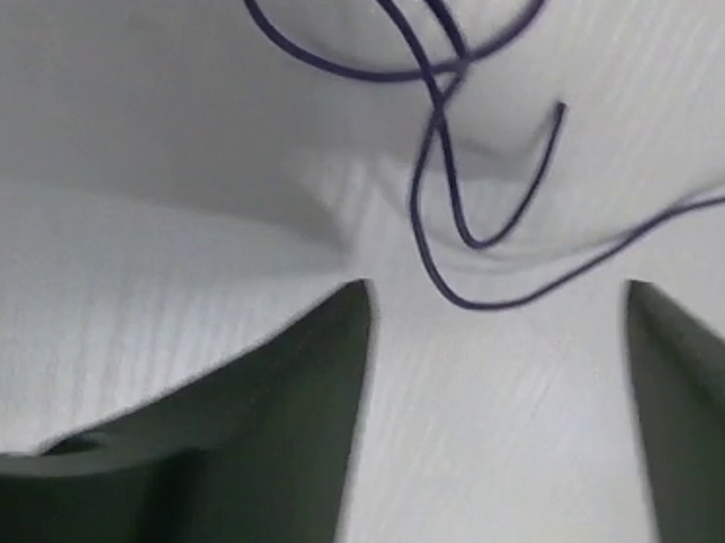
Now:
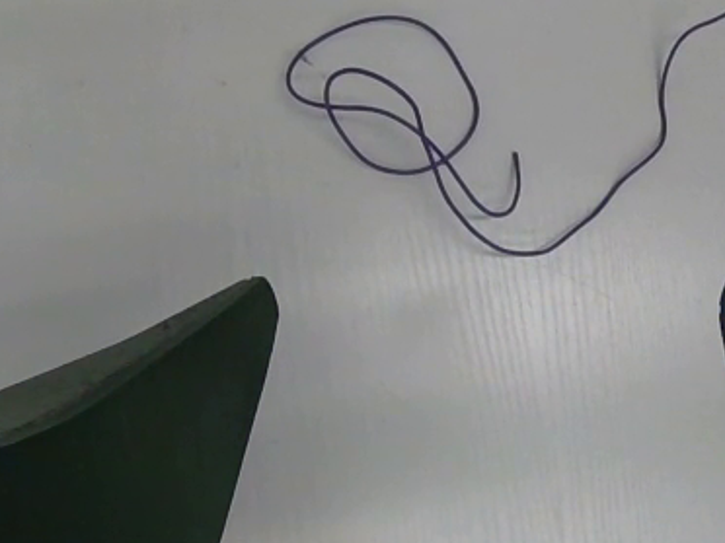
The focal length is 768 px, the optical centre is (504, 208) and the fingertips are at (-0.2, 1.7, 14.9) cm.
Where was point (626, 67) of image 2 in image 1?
out of view
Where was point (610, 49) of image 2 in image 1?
out of view
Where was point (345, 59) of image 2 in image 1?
out of view
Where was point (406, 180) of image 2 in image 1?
[336, 83]
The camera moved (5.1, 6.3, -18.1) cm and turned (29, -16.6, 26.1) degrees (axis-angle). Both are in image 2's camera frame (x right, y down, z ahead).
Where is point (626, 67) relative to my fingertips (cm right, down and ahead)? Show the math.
Match in image 1: out of view, so can't triangulate
Depth ≈ 33.9 cm
Right of the camera = (x - centre x) * depth / focal length = (626 - 504) * 33.9 / 768 = 5.4 cm
Down from the camera = (y - centre y) * depth / focal length = (67 - 208) * 33.9 / 768 = -6.2 cm
From the fingertips = (right, down, depth) - fingertips = (5.4, -6.2, 33.9) - (-0.2, 1.7, 14.9) = (5.6, -7.9, 19.0) cm
Between the fingers? no
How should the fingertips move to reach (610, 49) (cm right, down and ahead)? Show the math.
Match in image 1: out of view, so can't triangulate
Depth ≈ 33.9 cm
Right of the camera = (x - centre x) * depth / focal length = (610 - 504) * 33.9 / 768 = 4.7 cm
Down from the camera = (y - centre y) * depth / focal length = (49 - 208) * 33.9 / 768 = -7.0 cm
From the fingertips = (right, down, depth) - fingertips = (4.7, -7.0, 33.9) - (-0.2, 1.7, 14.9) = (4.9, -8.7, 19.0) cm
Between the fingers? no
